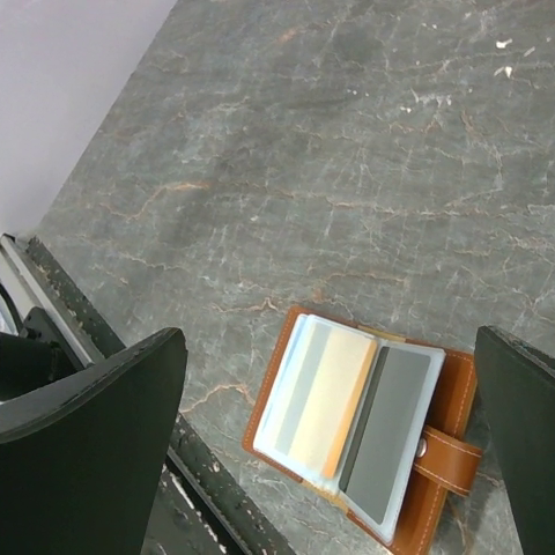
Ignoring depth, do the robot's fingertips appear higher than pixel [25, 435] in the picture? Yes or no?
Yes.
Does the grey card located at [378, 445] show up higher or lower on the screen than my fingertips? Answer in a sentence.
The grey card located at [378, 445] is lower in the photo.
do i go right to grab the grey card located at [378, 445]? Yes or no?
Yes.
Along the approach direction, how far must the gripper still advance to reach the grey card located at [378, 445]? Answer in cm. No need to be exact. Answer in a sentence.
The fingertips would come level with the grey card located at [378, 445] after a forward move of 2 cm.
